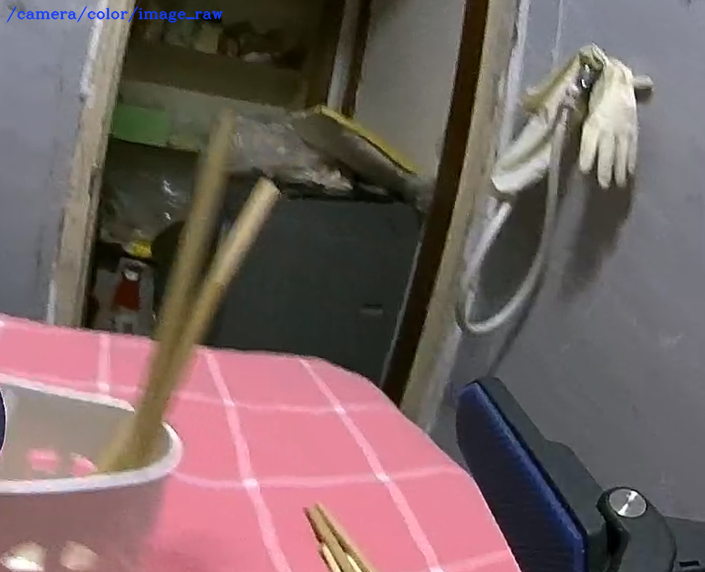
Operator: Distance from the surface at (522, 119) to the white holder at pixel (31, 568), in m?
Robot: 1.087
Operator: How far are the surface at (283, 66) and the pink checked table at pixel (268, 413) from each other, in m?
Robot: 1.924
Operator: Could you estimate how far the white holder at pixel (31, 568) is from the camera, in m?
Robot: 0.153
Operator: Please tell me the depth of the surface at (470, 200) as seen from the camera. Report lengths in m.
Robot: 1.081
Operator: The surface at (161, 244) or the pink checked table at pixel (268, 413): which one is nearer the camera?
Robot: pink checked table at pixel (268, 413)
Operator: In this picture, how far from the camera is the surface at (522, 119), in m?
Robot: 1.049
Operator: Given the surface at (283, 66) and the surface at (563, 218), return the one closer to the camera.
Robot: surface at (563, 218)
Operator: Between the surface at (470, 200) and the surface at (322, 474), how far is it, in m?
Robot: 0.772
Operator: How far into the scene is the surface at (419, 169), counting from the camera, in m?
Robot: 1.460
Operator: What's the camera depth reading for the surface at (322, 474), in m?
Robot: 0.420
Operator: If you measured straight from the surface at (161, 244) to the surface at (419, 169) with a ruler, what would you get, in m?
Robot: 0.907
